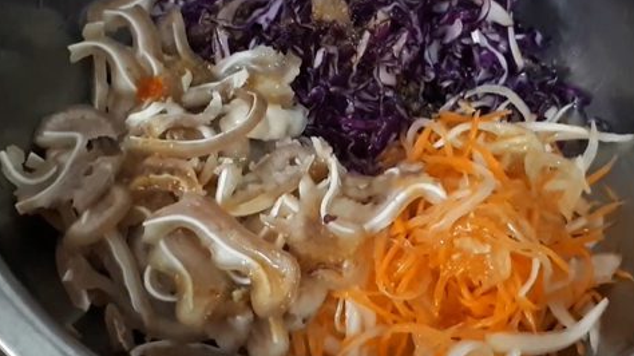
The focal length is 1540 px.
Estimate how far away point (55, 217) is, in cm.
56.7
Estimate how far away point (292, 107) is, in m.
0.609
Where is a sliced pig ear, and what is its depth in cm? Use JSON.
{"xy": [233, 250], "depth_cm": 53.9}
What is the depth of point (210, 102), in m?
0.594
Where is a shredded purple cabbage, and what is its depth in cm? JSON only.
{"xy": [383, 19], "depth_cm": 61.7}
